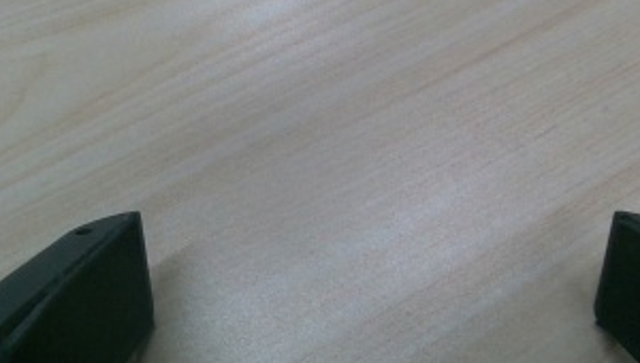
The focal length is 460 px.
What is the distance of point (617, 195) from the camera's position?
0.109 metres

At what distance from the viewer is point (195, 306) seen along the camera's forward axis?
99mm

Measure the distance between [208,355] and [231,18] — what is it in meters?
0.095

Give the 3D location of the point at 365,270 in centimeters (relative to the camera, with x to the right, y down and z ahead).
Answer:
(1.0, 2.0, 10.2)

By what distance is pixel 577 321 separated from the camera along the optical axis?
0.095 meters

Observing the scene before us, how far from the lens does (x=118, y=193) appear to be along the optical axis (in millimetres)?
112

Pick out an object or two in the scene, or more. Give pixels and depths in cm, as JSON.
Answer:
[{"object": "tabletop", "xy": [323, 103], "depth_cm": 12.2}]

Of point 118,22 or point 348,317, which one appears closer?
point 348,317

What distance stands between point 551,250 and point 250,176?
0.072 m

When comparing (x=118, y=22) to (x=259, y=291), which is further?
(x=118, y=22)

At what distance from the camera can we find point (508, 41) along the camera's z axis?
0.131 m

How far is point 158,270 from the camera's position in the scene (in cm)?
10.4

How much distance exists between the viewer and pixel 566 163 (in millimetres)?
113

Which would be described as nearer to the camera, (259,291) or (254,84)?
(259,291)

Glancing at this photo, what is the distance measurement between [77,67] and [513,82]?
0.120 m

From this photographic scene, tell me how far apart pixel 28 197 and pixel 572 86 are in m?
0.141

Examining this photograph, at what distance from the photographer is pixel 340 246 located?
4.11 inches

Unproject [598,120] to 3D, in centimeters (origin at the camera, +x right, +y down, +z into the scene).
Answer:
(7.1, -1.6, 11.7)
